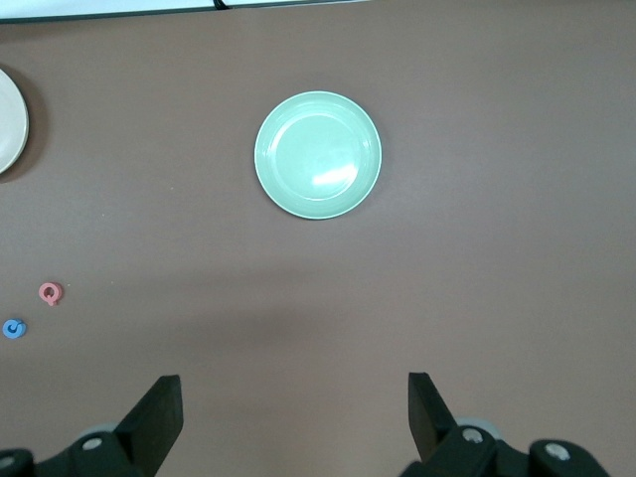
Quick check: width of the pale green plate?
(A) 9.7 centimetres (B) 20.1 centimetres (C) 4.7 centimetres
(B)
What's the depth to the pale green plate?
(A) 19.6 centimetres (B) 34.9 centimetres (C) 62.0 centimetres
(C)
